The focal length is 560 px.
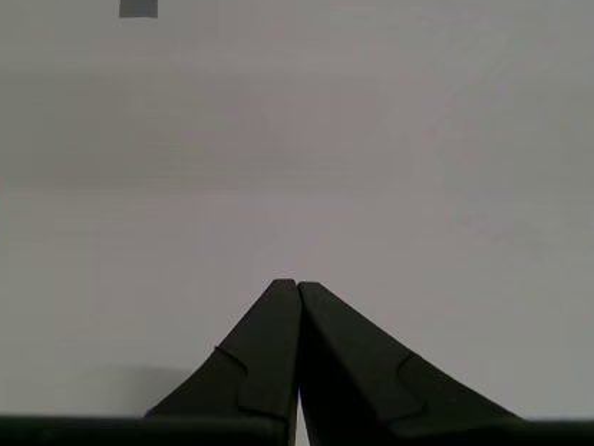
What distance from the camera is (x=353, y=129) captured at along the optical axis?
0.356 meters

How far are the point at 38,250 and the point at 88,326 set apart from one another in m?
0.055

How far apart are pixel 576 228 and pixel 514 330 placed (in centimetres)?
7.6

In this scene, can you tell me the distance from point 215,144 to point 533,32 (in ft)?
0.754

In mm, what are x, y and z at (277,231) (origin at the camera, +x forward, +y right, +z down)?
(335, -12, 5)

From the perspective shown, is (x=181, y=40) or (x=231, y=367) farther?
(x=181, y=40)

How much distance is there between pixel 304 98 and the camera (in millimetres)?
358

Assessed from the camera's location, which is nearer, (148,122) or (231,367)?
(231,367)

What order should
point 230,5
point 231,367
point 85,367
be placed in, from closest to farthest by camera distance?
1. point 231,367
2. point 85,367
3. point 230,5

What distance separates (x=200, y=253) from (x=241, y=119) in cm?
9.0

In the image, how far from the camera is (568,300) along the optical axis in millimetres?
342

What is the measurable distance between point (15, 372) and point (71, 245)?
0.251 feet

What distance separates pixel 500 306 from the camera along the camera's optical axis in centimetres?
33.7

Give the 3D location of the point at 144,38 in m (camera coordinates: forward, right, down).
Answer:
(0.357, -0.102, -0.123)

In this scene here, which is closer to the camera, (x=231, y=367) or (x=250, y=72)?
(x=231, y=367)

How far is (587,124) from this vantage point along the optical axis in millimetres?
372

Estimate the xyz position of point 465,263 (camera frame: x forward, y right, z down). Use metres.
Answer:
(0.342, 0.100, 0.024)

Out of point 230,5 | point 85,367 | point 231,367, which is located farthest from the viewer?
point 230,5

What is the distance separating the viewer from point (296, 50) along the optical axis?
0.366 m

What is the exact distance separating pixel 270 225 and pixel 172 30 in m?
0.149

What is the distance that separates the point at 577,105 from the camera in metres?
0.375

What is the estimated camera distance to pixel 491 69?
1.232 feet

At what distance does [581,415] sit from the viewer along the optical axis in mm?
328
